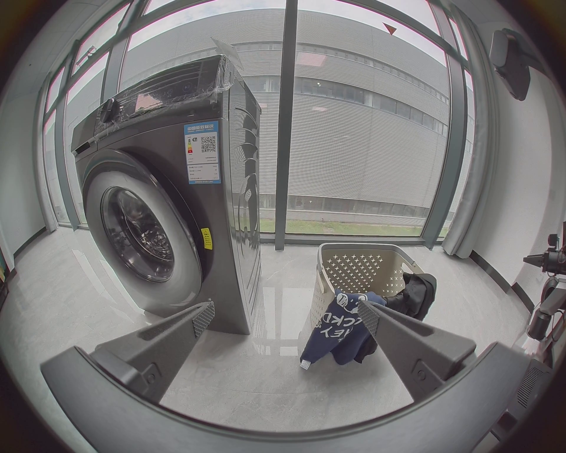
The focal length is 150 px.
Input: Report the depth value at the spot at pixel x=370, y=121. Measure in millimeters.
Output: around 845 mm
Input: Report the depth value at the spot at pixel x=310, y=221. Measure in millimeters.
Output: around 1193 mm
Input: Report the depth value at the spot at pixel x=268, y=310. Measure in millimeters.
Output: around 665 mm
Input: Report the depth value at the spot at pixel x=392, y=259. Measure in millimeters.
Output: around 563 mm
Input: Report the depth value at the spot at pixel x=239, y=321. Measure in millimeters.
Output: around 478 mm
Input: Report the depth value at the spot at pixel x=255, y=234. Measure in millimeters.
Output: around 613 mm
